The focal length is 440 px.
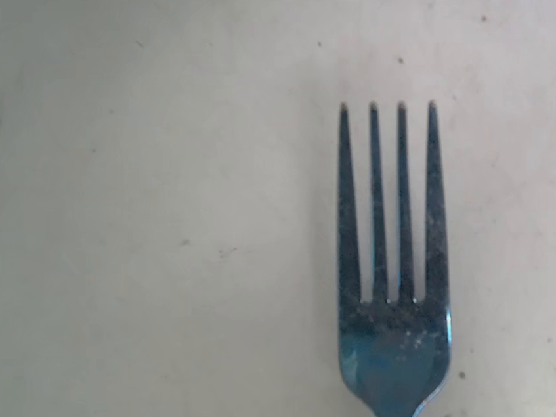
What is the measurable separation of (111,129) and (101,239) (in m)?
0.023

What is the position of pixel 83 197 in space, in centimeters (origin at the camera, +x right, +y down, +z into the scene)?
(-4.2, -0.2, 11.1)

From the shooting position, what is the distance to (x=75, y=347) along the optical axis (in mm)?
113

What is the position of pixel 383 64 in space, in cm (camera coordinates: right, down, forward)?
(2.3, -2.9, 9.3)

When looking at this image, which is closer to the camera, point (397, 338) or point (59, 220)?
point (397, 338)

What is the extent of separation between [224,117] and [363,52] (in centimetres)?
3.3

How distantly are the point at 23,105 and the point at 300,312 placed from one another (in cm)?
7.6

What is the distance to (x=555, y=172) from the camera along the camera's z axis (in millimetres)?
84

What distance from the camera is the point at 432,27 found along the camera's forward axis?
0.090 metres

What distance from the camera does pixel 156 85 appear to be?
10.6 centimetres

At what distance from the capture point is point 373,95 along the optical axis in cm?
9.4

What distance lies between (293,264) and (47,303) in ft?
0.191

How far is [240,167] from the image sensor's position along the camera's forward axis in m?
0.102

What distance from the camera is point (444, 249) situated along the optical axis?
0.086 meters

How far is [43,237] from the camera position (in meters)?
0.114

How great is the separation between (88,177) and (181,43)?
0.035m

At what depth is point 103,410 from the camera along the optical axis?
11.2cm

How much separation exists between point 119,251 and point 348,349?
0.057m

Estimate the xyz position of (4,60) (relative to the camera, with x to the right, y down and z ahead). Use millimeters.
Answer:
(-59, -31, 115)

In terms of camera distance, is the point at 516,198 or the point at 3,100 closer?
the point at 516,198

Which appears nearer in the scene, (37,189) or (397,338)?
(397,338)
